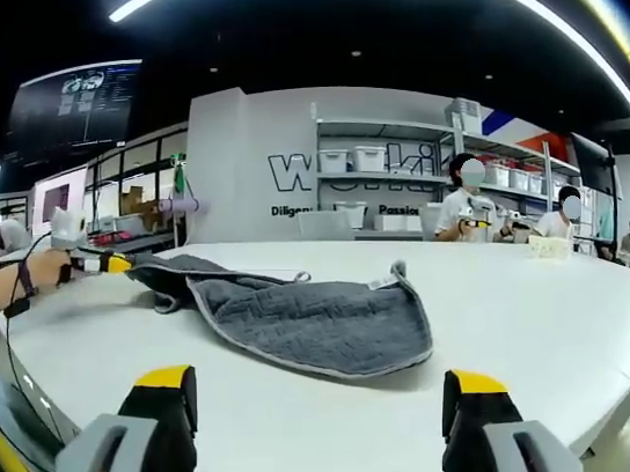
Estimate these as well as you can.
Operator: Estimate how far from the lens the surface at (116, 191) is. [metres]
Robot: 3.457 metres
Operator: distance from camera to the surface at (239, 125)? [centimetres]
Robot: 319.4 centimetres
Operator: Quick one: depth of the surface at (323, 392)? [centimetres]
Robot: 16.3 centimetres
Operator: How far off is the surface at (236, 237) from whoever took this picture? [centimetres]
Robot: 330.0 centimetres
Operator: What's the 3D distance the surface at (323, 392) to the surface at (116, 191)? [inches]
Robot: 202.3 inches
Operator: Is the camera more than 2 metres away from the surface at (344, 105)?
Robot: Yep
